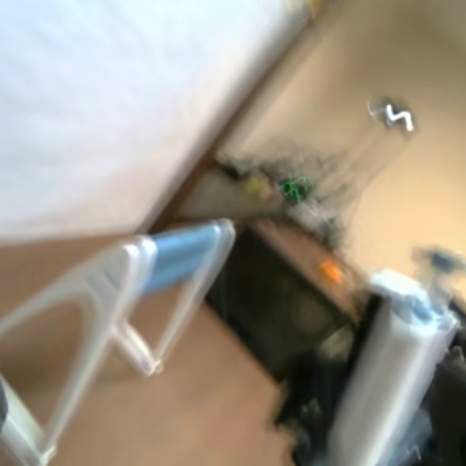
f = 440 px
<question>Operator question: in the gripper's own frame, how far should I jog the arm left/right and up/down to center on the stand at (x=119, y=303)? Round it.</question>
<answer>left by 11 cm, down by 20 cm</answer>
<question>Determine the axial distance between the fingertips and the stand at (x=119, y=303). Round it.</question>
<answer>about 29 cm</answer>
